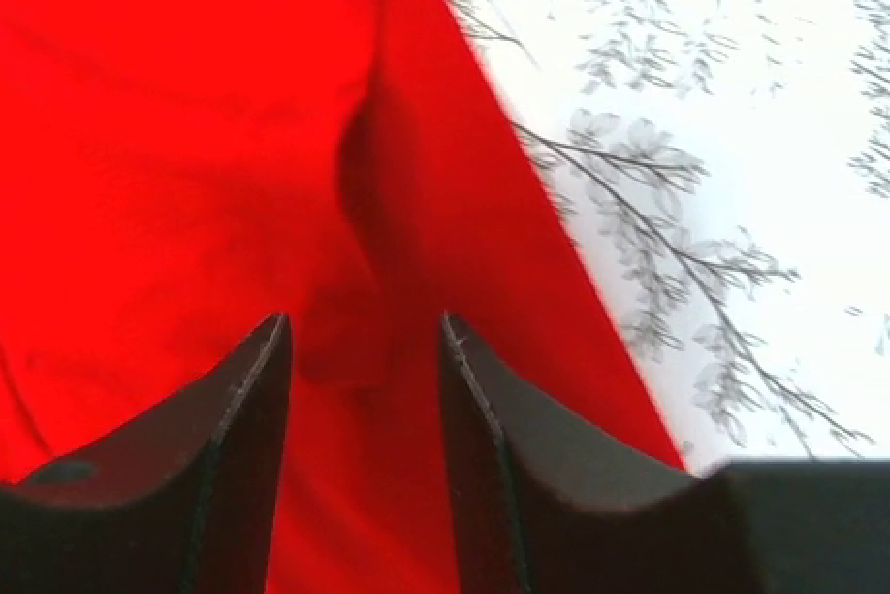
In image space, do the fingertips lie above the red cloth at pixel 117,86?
no

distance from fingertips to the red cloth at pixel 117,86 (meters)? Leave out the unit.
0.079

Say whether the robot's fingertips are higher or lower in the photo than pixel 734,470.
higher

